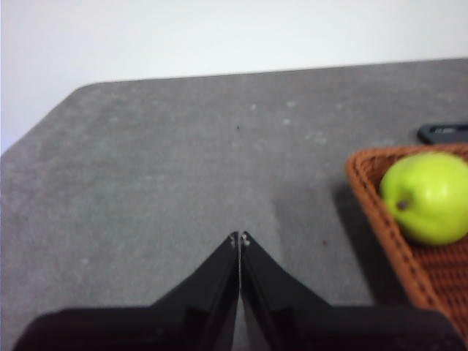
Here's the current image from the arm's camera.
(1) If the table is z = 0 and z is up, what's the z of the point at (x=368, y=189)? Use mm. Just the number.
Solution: 63
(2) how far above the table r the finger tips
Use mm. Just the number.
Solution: 127
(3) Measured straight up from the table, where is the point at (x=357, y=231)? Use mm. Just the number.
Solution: 0
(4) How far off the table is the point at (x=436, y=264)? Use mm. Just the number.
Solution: 15
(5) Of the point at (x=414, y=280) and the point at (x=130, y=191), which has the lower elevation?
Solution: point at (x=130, y=191)
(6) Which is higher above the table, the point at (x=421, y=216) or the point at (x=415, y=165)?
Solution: point at (x=415, y=165)
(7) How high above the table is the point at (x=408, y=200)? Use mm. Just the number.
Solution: 66
